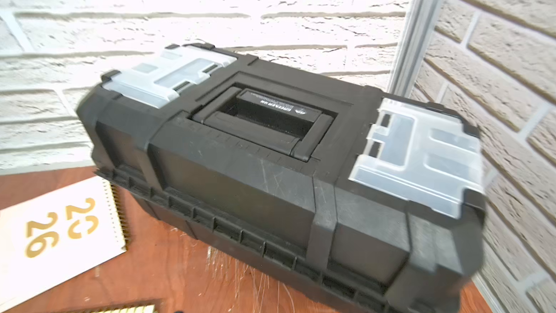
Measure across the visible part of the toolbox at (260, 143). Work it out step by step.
Physical size ≈ 37.9 cm
Edges: (116, 70), (482, 255)
Size in the image = √((482 − 116)² + (255 − 70)²) = 410 px
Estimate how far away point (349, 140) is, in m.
0.22
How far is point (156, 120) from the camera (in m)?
0.23
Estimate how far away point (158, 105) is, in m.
0.24
